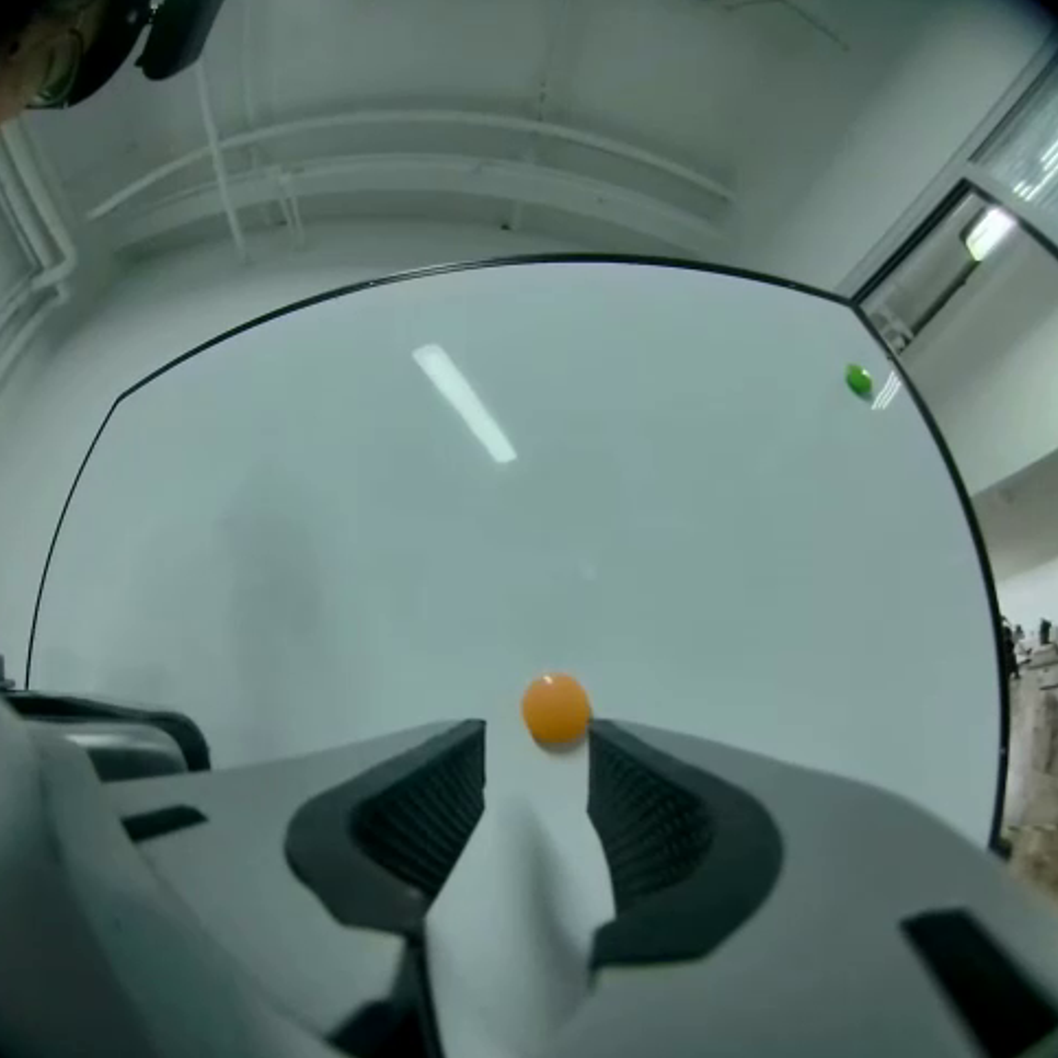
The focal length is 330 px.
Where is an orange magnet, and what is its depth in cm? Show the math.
Position in the image: (555, 710)
Edge pixels: (522, 709), (590, 709)
Size in the image = 590 - 522 = 68 px
Actual size ~ 3.0 cm
Depth = focal length * actual size / size in the image = 330 * 3.0 / 68 = 14.6 cm
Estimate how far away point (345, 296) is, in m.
0.275
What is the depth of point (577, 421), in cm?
19.1
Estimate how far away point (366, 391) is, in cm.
21.4
